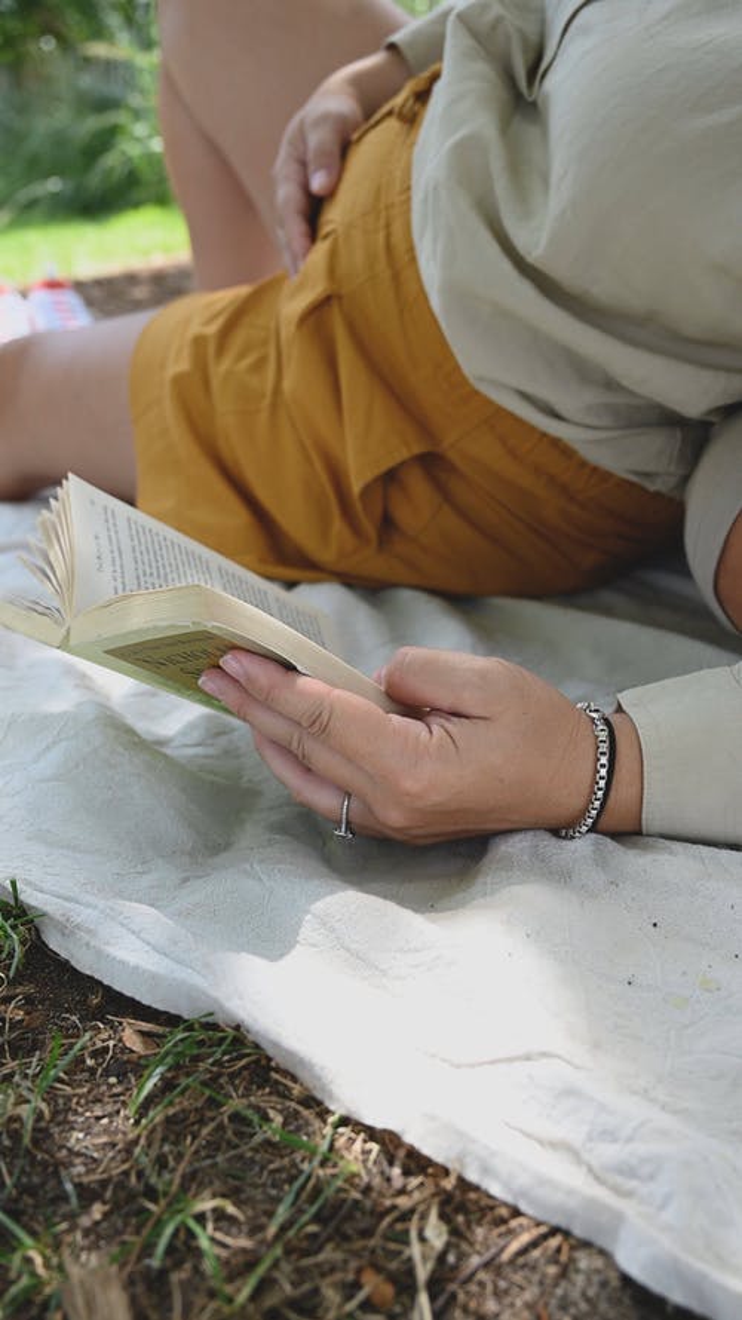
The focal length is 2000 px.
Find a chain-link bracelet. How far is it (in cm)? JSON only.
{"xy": [600, 771], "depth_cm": 86.4}
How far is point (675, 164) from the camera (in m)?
0.906
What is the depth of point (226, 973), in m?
0.778
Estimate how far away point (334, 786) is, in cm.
87.1
